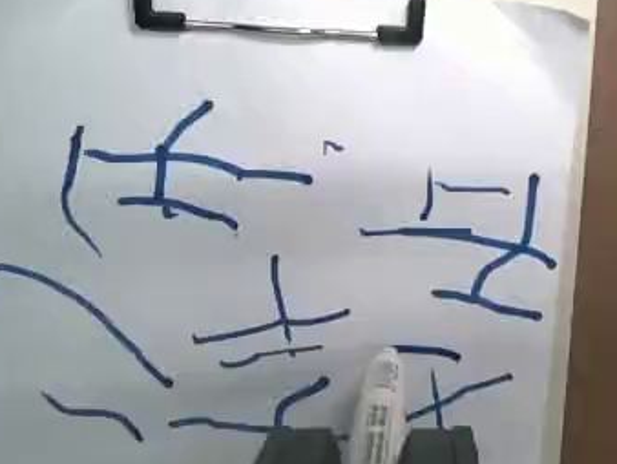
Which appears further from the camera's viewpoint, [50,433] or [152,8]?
[50,433]

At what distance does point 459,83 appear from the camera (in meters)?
0.245

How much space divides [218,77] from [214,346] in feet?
0.311

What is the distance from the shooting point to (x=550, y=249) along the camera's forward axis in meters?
0.255

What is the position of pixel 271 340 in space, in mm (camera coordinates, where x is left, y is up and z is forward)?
(13, -40, 262)

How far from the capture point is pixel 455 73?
9.64 inches

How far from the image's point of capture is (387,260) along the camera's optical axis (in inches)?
10.11

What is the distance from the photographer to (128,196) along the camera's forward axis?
25.4cm

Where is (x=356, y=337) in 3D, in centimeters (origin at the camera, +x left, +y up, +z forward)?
(-1.8, -3.9, 26.2)

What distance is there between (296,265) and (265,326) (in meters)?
0.025

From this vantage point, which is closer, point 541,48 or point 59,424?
point 541,48

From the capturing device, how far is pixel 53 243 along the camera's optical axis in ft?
0.843

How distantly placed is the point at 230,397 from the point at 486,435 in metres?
0.099

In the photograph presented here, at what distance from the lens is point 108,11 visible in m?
0.243

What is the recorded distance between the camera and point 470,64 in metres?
0.244

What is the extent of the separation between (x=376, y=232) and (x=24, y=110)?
124mm
